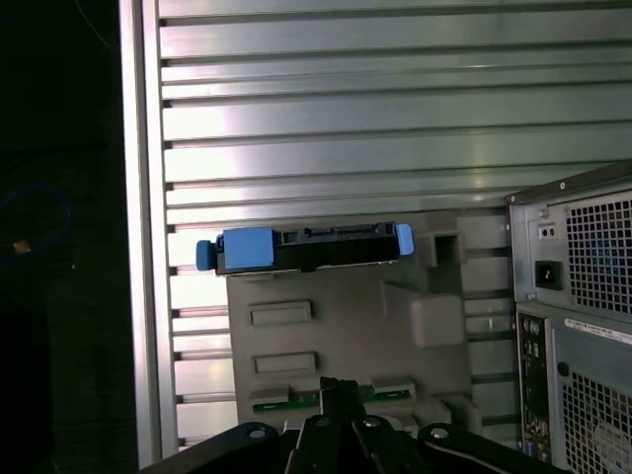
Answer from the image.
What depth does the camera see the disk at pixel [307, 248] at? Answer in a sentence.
Measured from the camera, the disk at pixel [307, 248] is 21.2 cm away.

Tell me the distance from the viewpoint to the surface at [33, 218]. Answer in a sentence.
Seen from the camera, the surface at [33, 218] lies at a depth of 117.2 cm.

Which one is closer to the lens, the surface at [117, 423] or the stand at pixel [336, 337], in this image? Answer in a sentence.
Checking the surface at [117, 423] against the stand at pixel [336, 337], the one with less depth is the stand at pixel [336, 337].

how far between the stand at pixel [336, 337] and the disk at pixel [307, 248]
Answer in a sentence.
The distance separating the stand at pixel [336, 337] and the disk at pixel [307, 248] is roughly 17.0 cm.

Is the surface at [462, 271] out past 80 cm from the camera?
No.

